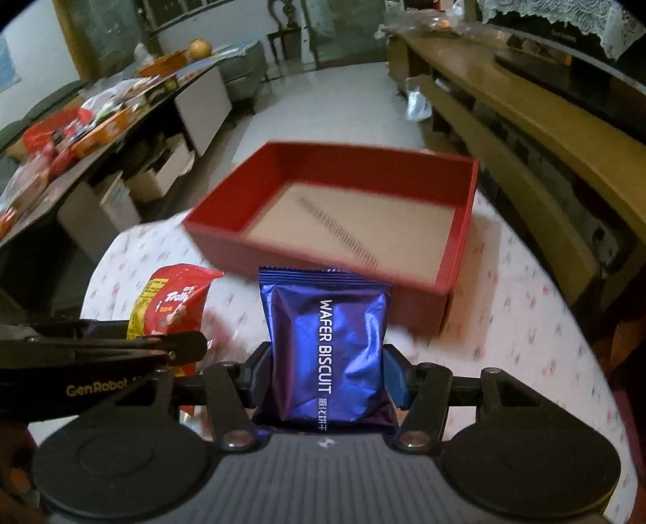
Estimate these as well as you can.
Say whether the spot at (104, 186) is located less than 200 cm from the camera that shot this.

yes

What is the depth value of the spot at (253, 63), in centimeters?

138.9 cm

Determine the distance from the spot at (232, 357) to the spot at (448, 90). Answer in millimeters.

671 mm

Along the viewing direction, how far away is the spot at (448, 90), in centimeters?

53.3 cm

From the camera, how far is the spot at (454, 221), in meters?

0.331 m

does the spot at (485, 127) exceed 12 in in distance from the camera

yes

